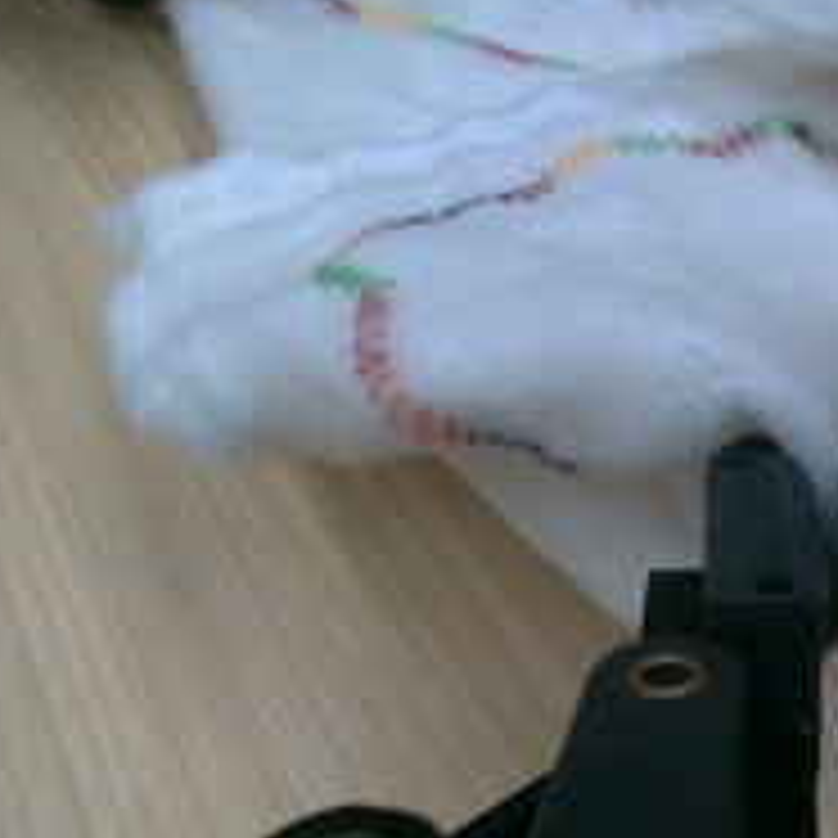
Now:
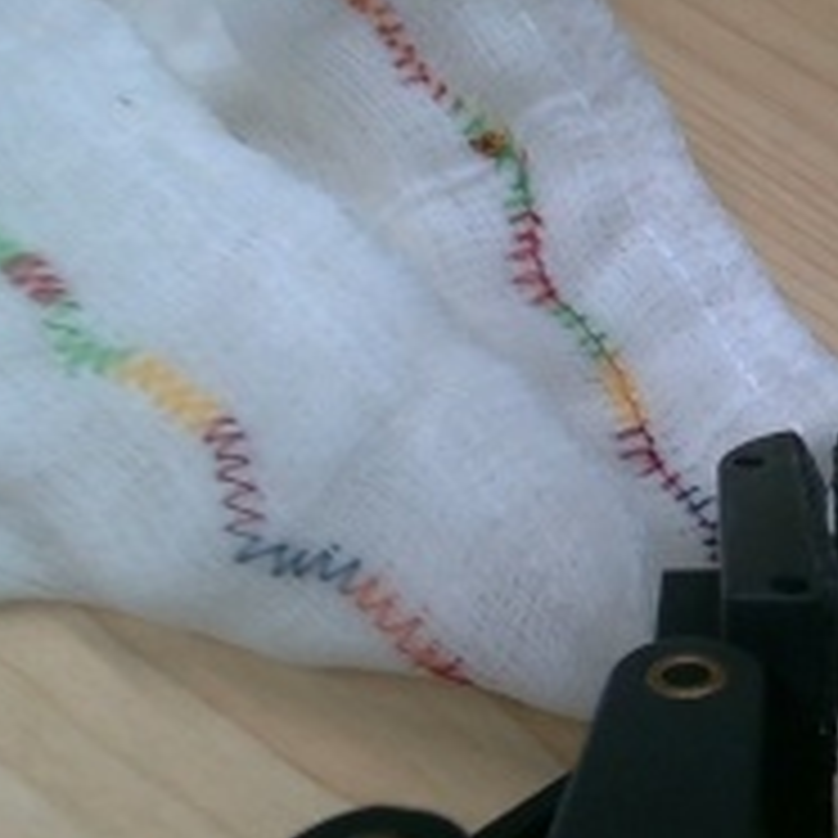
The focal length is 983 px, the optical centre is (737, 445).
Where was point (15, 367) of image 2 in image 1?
out of view
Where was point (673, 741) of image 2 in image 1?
on the gripper
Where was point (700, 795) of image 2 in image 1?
on the gripper
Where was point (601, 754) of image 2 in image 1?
on the gripper
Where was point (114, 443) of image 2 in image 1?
out of view
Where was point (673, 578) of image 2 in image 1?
on the gripper
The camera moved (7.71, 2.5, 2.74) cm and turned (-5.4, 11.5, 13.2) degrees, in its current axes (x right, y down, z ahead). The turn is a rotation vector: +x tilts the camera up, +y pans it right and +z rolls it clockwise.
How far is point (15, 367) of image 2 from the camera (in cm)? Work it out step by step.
In image 1: out of view, so can't triangulate
Estimated depth ≈ 9.2 cm
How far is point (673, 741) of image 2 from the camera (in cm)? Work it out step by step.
In image 1: it moves with the camera, so can't triangulate
Estimated depth ≈ 6.1 cm
